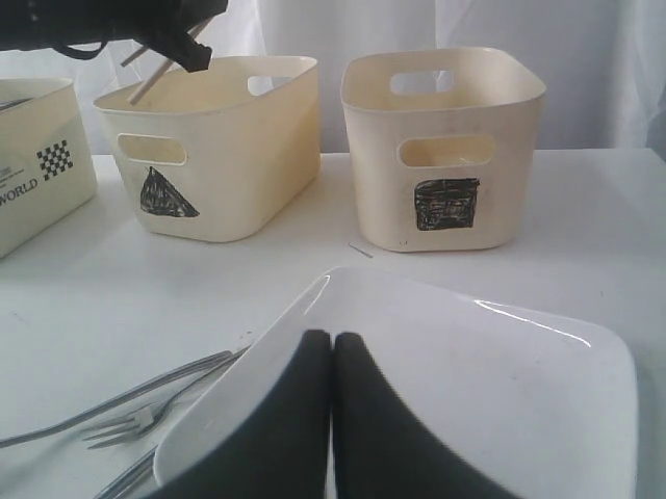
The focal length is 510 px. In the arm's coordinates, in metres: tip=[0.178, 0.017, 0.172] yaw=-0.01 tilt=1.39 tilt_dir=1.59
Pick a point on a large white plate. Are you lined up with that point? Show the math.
Large white plate: at (500, 395)
Spot straight below the gripper: below the picture
Offset right in the picture ≈ 0.091 m
Offset up in the picture ≈ 0.147 m
Picture right, in the arm's axes = (cos(yaw), sin(yaw)) = (cos(-0.01), sin(-0.01)) = (1.000, -0.010)
Picture up, in the arm's axes = (-sin(yaw), cos(yaw)) = (0.010, 1.000)
Move = offset right · picture right + offset up · picture up = 0.091 · (1.000, -0.010) + 0.147 · (0.010, 1.000) = (0.092, 0.146) m
Target = tip + move = (0.178, 0.017) + (0.092, 0.146) = (0.270, 0.163) m
Distance to move = √(0.092² + 0.146²) = 0.173 m
Lined up (within 0.02 m)? 0.173 ≥ 0.02, so no
